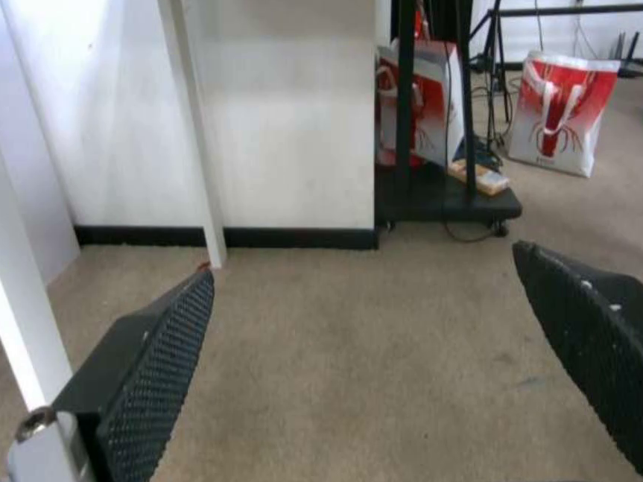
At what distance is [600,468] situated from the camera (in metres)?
0.554

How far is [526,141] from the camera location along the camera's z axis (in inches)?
56.19

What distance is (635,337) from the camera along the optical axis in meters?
0.071

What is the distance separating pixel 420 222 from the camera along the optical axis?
1.138 meters

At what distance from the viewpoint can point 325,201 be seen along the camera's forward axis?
1.009 m

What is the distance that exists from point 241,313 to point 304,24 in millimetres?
531

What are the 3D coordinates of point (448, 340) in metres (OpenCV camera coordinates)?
(0.277, 0.162, 0.775)

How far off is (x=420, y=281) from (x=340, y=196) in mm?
275

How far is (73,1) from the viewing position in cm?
87.4

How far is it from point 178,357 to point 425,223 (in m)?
1.104

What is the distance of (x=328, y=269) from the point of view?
3.221 ft

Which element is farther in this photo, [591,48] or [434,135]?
[591,48]

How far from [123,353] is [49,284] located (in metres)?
1.151

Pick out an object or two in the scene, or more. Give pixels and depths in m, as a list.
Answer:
- black cart (450, 199): 1.081 m

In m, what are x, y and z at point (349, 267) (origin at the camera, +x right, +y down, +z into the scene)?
(0.080, 0.056, 0.983)

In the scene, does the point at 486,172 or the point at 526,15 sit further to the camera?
the point at 526,15

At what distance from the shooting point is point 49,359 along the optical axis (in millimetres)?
498

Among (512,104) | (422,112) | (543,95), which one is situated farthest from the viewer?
(512,104)
